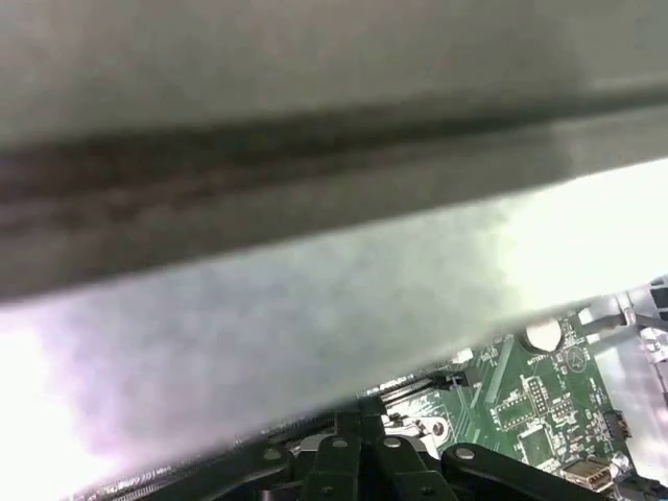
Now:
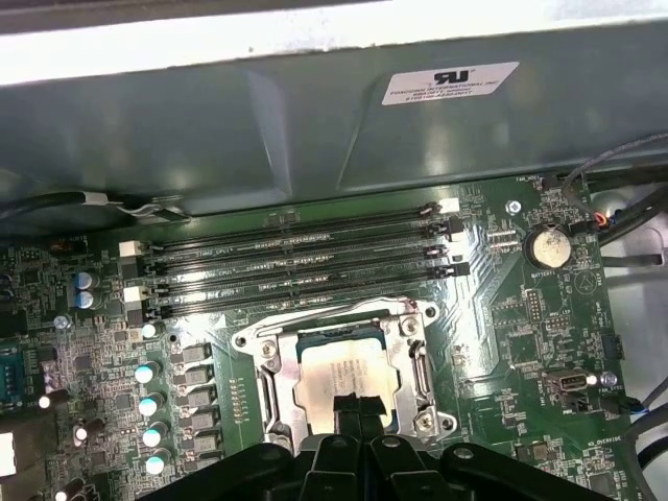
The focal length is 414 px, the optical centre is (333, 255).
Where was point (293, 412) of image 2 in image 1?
out of view
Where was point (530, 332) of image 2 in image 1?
[540, 426]
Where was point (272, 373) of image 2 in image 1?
out of view
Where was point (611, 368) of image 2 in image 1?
[619, 448]
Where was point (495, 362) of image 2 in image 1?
hidden
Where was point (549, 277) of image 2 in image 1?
[544, 360]
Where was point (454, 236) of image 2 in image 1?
[455, 338]
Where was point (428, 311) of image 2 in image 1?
[435, 427]
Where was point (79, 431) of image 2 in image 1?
out of view
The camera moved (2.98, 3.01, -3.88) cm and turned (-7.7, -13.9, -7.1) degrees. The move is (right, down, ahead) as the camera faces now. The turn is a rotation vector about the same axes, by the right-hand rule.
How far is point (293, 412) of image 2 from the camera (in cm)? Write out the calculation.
In image 1: out of view, so can't triangulate
Depth by eye ~ 19.5 cm
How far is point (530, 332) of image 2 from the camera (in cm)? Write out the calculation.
In image 1: (540, 426)
Lens distortion: small
Without the rotation = (540, 426) rotated by (7.7, 13.9, 7.1) degrees = (646, 418)
Parallax in x = 646 - 530 = 116 px
Pixels from centre = 646 - 333 = 313 px
Depth = (focal length * move right - pixels from centre * move ahead) / parallax = (414 * 2.98 - 313 * (-3.88)) / 116 = (1233.72 - (-1214.44)) / 116 = 2448.16 / 116 = 21.1 cm
